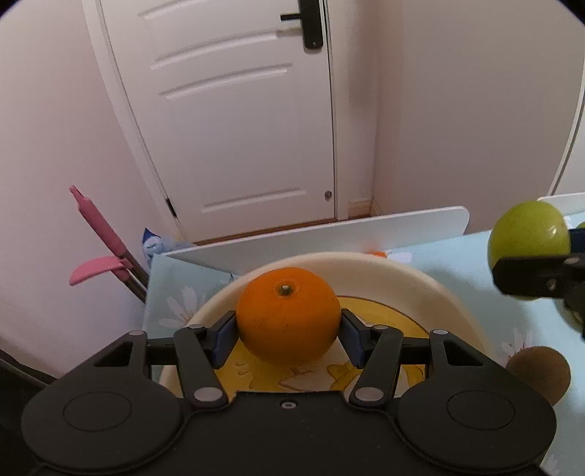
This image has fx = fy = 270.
Query: Does the orange at (287, 311) fit in 3 inches of space side to side? True or false?
Result: True.
Query: What's the z-distance of the green fruit at (514, 237) from the camera (inches)? Leave out the unit.
Result: 3.8
Query: Depth to the orange at (287, 311), please. (in inches) Leave out the unit.
Result: 4.8
Query: Quick check: how far is the green fruit at (514, 237) from the orange at (287, 311) (inches)? Leave out the unit.
Result: 4.6
